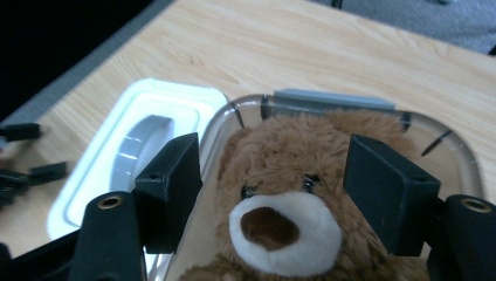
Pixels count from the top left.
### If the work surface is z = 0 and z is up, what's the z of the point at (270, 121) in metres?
0.121

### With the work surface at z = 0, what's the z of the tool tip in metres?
0.174

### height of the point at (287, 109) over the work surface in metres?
0.124

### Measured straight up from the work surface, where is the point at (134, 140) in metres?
0.041

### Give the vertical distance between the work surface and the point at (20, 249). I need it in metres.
0.000

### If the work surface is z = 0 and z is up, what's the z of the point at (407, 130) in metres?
0.124

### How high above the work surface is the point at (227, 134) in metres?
0.115

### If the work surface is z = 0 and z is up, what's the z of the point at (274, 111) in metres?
0.122

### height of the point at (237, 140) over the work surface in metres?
0.114

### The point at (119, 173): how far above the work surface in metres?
0.032

